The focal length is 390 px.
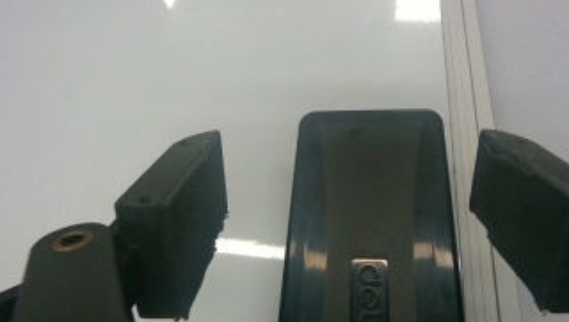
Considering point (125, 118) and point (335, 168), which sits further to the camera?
point (125, 118)

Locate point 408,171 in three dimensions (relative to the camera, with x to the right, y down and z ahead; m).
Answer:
(0.039, 0.003, 0.117)

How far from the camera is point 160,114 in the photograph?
0.614 feet

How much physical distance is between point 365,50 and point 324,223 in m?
0.105

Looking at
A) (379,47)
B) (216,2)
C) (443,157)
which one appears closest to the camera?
(443,157)

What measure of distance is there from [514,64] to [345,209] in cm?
12.0

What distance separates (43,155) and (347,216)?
0.150 m

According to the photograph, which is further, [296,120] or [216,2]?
[216,2]

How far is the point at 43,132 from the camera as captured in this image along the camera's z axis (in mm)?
194

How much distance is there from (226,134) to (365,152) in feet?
0.242

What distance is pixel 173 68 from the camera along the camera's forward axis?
7.90 inches

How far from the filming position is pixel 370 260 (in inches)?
4.15

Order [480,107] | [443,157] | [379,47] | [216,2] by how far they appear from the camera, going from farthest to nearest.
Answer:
[216,2] > [379,47] > [480,107] > [443,157]

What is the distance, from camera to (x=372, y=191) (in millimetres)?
116

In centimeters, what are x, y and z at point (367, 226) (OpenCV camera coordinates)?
(2.4, 1.9, 11.0)

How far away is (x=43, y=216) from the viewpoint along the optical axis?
171mm

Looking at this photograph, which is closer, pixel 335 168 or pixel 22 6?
pixel 335 168

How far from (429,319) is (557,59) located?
144 millimetres

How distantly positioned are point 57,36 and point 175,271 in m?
0.207

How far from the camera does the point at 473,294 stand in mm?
121

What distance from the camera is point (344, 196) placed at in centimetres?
11.7

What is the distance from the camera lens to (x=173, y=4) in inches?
8.91

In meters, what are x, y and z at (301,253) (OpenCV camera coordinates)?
(0.005, 0.027, 0.111)
